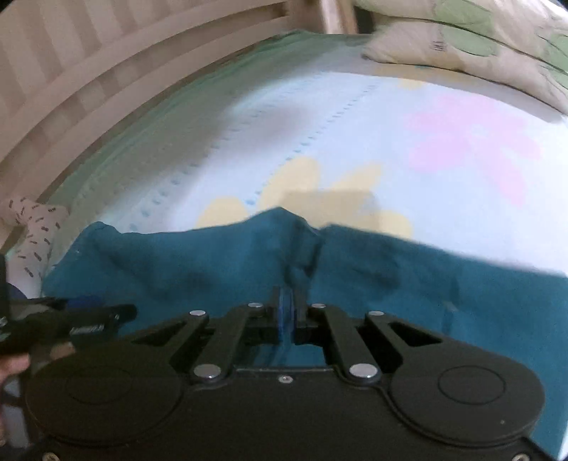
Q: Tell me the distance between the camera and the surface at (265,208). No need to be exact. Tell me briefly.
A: Looks like 30 cm.
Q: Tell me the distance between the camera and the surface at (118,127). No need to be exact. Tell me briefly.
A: Looks like 57 cm.
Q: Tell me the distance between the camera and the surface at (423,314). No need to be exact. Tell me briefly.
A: Looks like 17 cm.
